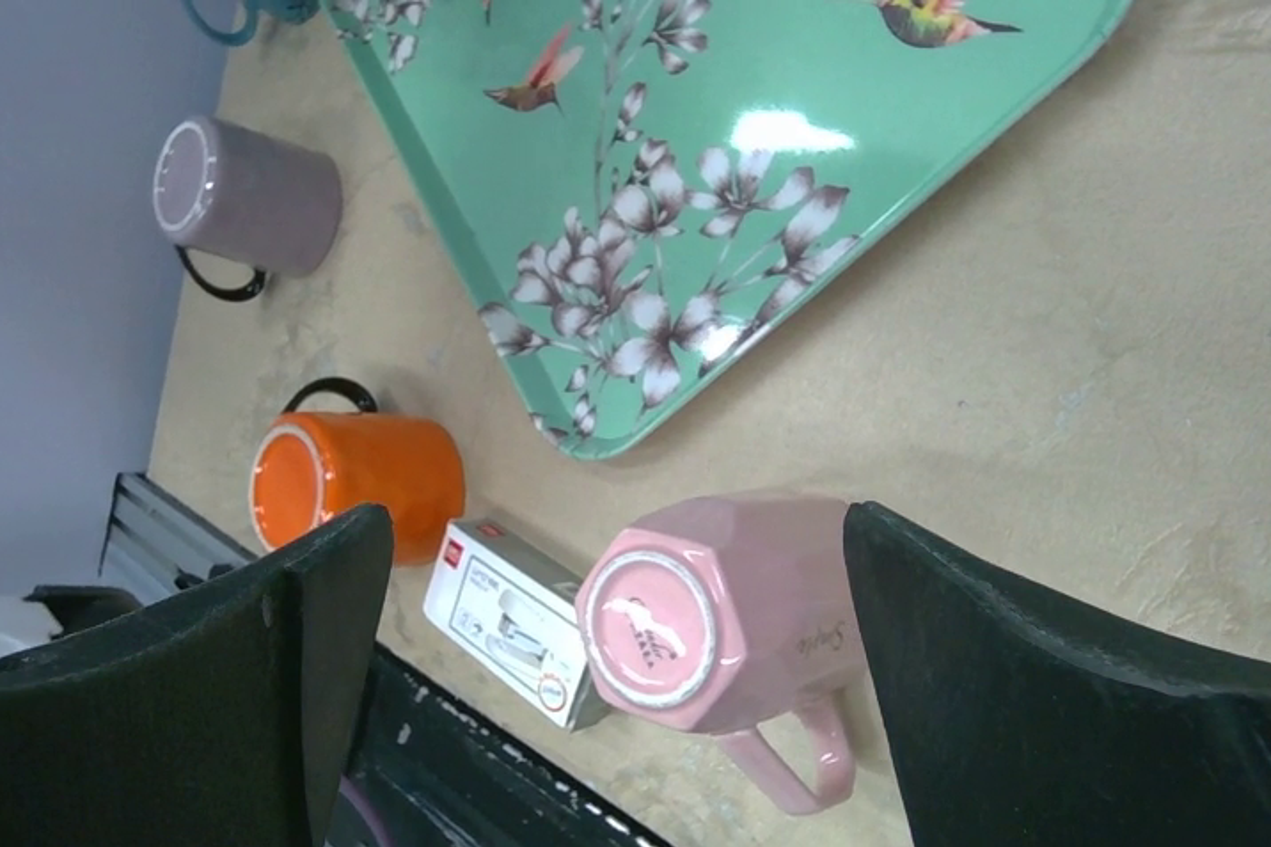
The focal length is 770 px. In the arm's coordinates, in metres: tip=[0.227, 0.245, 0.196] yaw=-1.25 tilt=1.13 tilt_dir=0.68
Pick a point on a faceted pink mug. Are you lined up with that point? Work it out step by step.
Faceted pink mug: pixel (718, 617)
Where the gripper would land if it went straight down: (904, 520)
Gap right in the image ≈ -0.021 m
Gap up in the image ≈ -0.027 m
Image right, in the arm's axes = (cos(yaw), sin(yaw)) = (cos(-1.25), sin(-1.25)) = (0.315, -0.949)
Image up, in the arm's axes = (-sin(yaw), cos(yaw)) = (0.949, 0.315)
Move = gap right × image right + gap up × image up = -0.021 × (0.315, -0.949) + (-0.027) × (0.949, 0.315) = (-0.032, 0.011) m
New position = tip + move = (0.227, 0.245) + (-0.032, 0.011) = (0.195, 0.256) m
Distance to move = √((-0.032)² + 0.011²) = 0.034 m
Lined up (within 0.02 m)? 0.034 ≥ 0.02, so no
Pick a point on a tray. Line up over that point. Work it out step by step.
Tray: pixel (670, 151)
Where the gripper would land if it went straight down: (904, 520)
Gap right in the image ≈ -0.099 m
Gap up in the image ≈ 0.175 m
Image right, in the arm's axes = (cos(yaw), sin(yaw)) = (cos(-1.25), sin(-1.25)) = (0.315, -0.949)
Image up, in the arm's axes = (-sin(yaw), cos(yaw)) = (0.949, 0.315)
Move = gap right × image right + gap up × image up = -0.099 × (0.315, -0.949) + 0.175 × (0.949, 0.315) = (0.135, 0.149) m
New position = tip + move = (0.227, 0.245) + (0.135, 0.149) = (0.362, 0.394) m
Distance to move = √(0.135² + 0.149²) = 0.201 m
Lined up already (within 0.02 m)? 0.201 ≥ 0.02, so no
